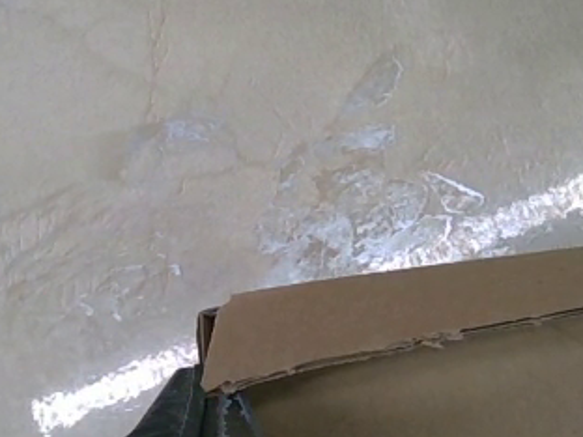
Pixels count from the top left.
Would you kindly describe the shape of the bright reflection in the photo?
It is a long, narrow diagonal streak, partly interrupted by the object in front.

What distance is the surface at (88,62) from the camera at? Report lengths in cm. Round it. Say it as you would aloud.
Thirty-one centimetres

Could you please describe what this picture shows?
The picture shows part of a brown cardboard object with a rough edge, with something dark beside its left end, in front of a glossy beige surface with whitish scuffs and a bright streak of light.

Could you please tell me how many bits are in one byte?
Eight bits

For this photo, is the surface at (299,217) or the box @ (537,350) closer to the camera?
The box @ (537,350)

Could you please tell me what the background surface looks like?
Pale beige, scuffed and partly shiny

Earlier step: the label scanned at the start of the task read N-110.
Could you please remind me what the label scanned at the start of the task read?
The label read N-110.

